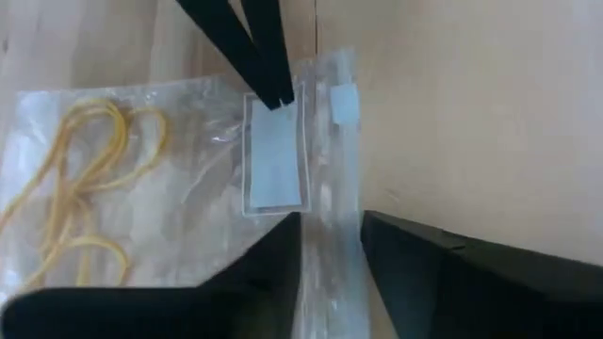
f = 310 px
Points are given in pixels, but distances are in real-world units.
How far do you reckon the spot at <214, 121> is from the spot at <29, 183>? No need to be exact. Don't use digits.
Ninety millimetres
Find the depth of the spot at <530, 139>. No need to be exact. Don't use digits.
Ninety-five millimetres
Does the spot at <285, 49> appear deeper in the image than the spot at <105, 152>? Return a boolean.
False
Quick one: depth of the spot at <515, 48>? No need to be exact. Don't use digits.
One hundred millimetres
How far into the scene is the spot at <214, 121>, counting from the camera? No need to be exact. Don't use digits.
One hundred nineteen millimetres
From this vantage point, how far off is the spot at <542, 20>? No need to be exact. Don't use digits.
One hundred millimetres
is the camera less than 330 millimetres away from the spot at <29, 183>
Return a boolean.
True
